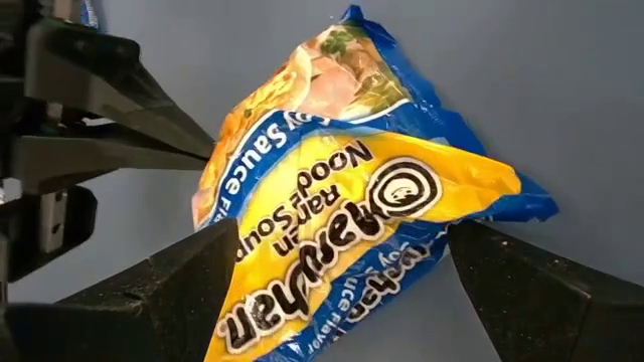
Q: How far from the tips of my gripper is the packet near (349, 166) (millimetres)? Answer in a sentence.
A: Distance from the claw tips to the packet near (349, 166) is estimated at 23 mm.
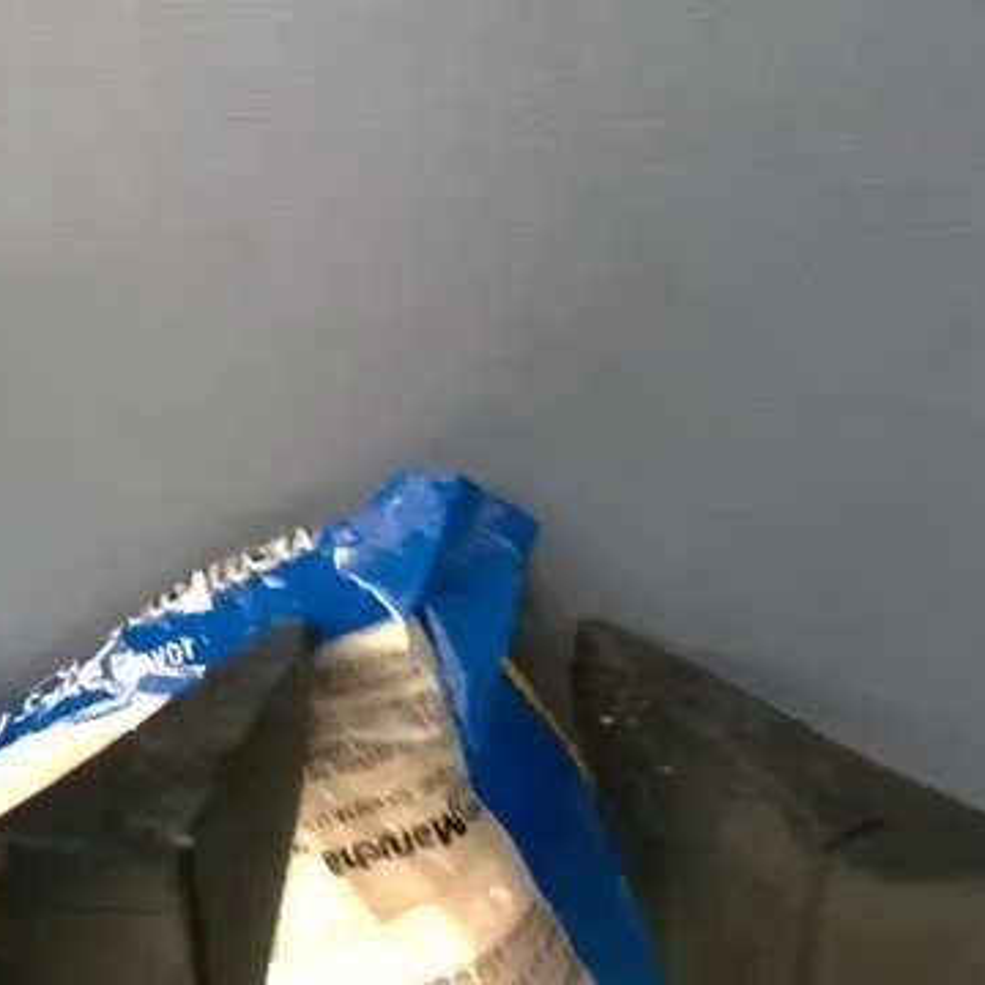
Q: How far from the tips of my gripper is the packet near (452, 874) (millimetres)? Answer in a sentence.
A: Distance from the claw tips to the packet near (452, 874) is estimated at 26 mm.
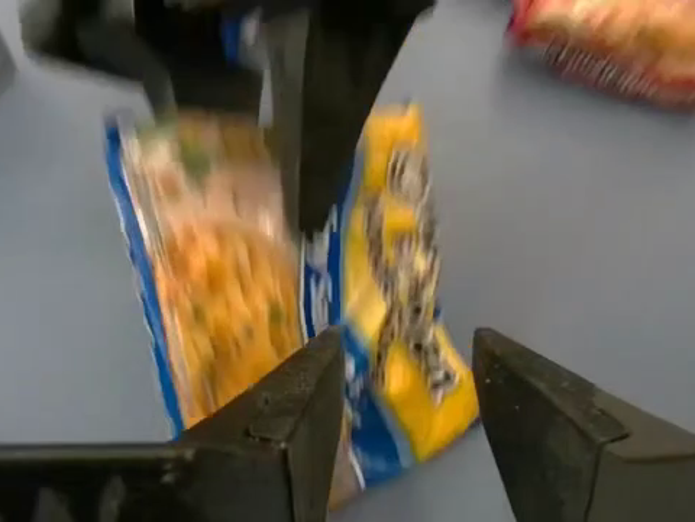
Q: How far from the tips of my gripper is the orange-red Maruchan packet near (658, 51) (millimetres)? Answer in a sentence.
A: Distance from the claw tips to the orange-red Maruchan packet near (658, 51) is estimated at 253 mm.
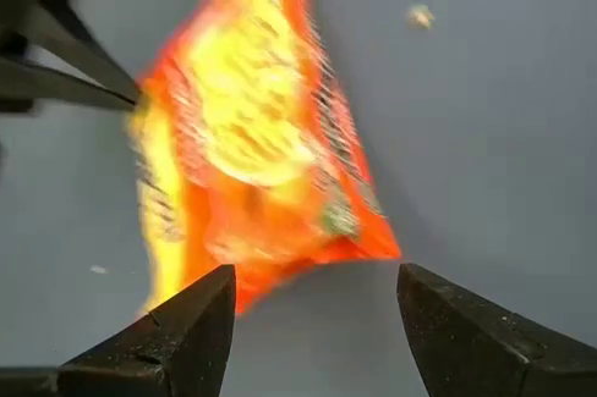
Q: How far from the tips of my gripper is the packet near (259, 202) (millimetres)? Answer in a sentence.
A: Distance from the claw tips to the packet near (259, 202) is estimated at 46 mm.
